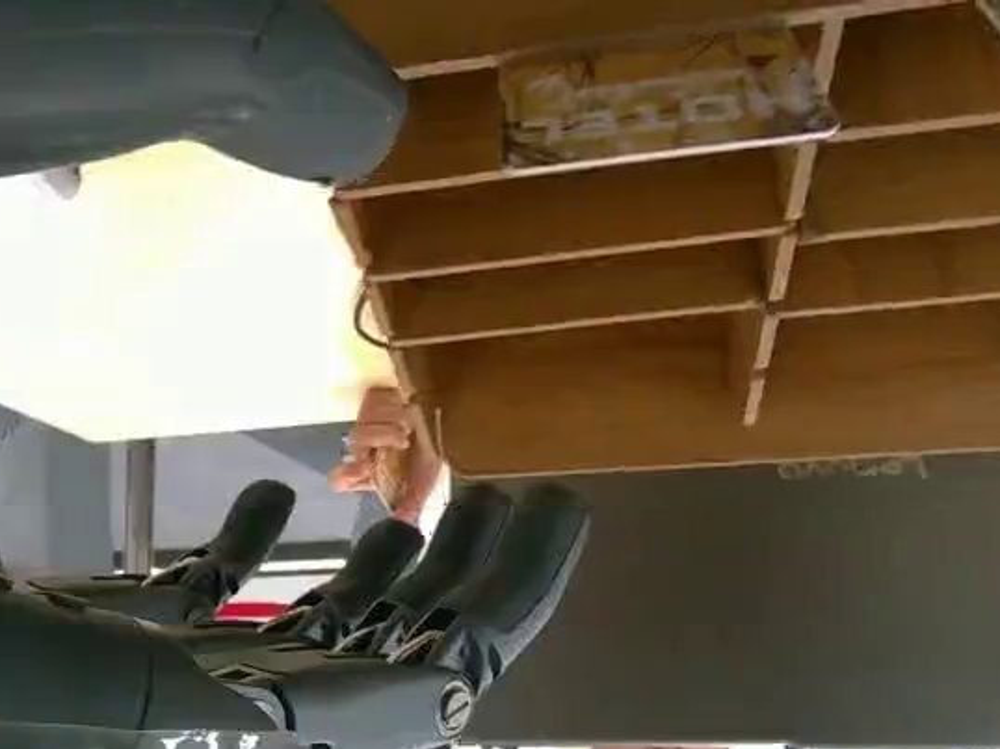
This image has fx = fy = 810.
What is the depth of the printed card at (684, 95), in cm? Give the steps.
Real span ~ 5.4 cm
Edge pixels: (505, 116), (815, 81)
Span in the image = sqrt((815 - 505)**2 + (116 - 81)**2) = 312 px
Distance from the camera = focal length * real span / span in the image = 810 * 5.4 / 312 = 14.0 cm
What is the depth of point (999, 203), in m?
0.182
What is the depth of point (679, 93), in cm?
14.3
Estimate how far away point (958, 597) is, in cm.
31.7
